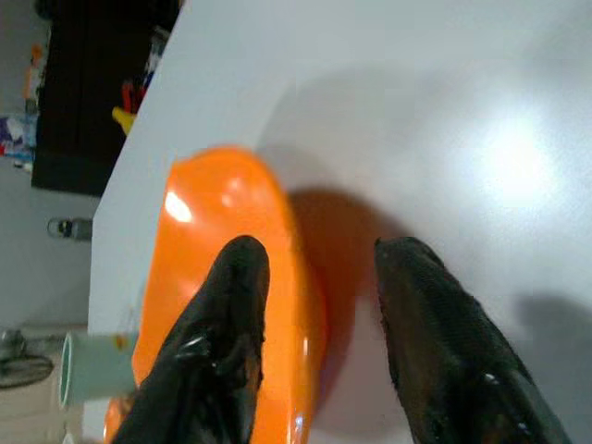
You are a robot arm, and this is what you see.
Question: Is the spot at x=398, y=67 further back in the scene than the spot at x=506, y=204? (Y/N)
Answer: Y

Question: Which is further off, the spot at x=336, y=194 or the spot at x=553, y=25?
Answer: the spot at x=336, y=194

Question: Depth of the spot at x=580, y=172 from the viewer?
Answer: 11.2 centimeters

